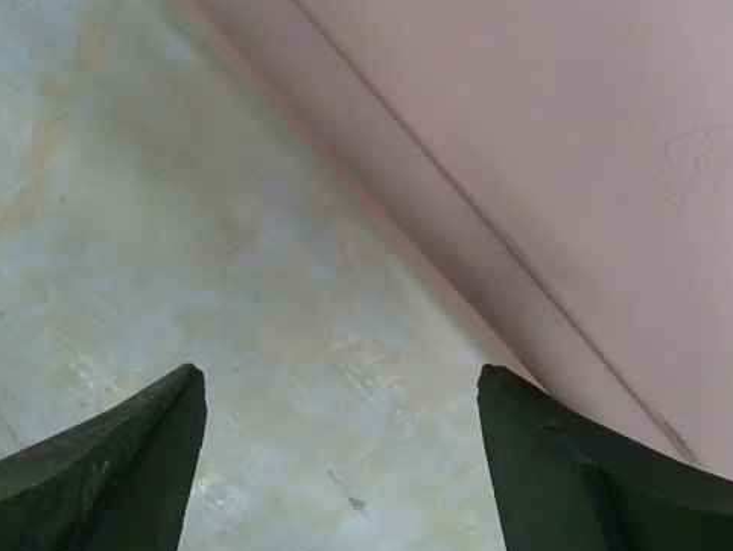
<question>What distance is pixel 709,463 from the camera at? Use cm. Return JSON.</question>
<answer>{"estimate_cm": 22}</answer>
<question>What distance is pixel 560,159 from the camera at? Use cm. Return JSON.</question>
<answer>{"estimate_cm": 19}</answer>
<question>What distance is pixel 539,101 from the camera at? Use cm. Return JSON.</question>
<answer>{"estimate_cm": 18}</answer>
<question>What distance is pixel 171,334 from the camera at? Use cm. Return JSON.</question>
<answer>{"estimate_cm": 20}</answer>
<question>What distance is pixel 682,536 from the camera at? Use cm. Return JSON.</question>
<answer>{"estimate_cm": 6}</answer>
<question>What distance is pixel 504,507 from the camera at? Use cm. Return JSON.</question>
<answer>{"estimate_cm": 13}</answer>
